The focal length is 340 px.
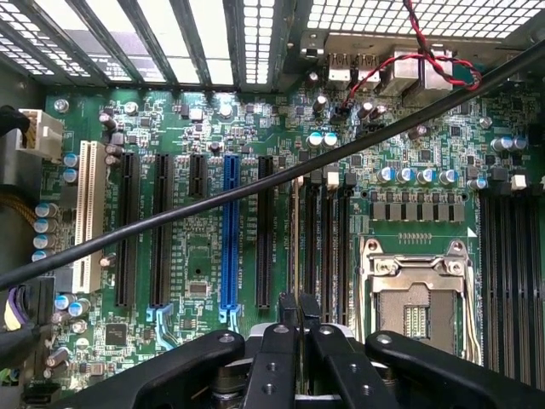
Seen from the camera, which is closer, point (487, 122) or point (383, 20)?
point (383, 20)

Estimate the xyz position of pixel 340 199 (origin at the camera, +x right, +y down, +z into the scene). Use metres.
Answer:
(0.042, -0.005, 0.207)

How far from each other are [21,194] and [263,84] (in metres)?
0.154

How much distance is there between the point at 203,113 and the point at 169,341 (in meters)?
0.140

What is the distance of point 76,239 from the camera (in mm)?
186

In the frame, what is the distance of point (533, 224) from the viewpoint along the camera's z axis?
0.214 metres

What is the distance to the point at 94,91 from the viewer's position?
207 mm

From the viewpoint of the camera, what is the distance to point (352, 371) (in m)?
0.083

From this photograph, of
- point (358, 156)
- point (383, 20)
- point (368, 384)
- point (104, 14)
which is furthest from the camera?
point (358, 156)

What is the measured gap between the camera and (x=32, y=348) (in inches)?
5.76

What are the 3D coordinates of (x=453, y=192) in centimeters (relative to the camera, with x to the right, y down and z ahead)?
(11.7, -1.0, 21.6)

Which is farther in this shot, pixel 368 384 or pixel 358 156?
pixel 358 156

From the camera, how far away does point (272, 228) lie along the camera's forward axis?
20.4 cm

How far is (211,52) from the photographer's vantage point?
0.169m

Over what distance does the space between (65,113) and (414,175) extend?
8.63 inches

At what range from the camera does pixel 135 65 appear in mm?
183

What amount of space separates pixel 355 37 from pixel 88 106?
6.45 inches

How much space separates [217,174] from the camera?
208mm

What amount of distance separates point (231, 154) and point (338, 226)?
0.080 metres

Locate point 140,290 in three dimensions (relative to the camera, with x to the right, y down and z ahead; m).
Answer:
(-0.079, 0.050, 0.201)

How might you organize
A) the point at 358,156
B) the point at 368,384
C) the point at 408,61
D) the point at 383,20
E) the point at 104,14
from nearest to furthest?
the point at 368,384 < the point at 104,14 < the point at 383,20 < the point at 408,61 < the point at 358,156

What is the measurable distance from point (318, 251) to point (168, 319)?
0.099 m

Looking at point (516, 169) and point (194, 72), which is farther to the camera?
point (516, 169)
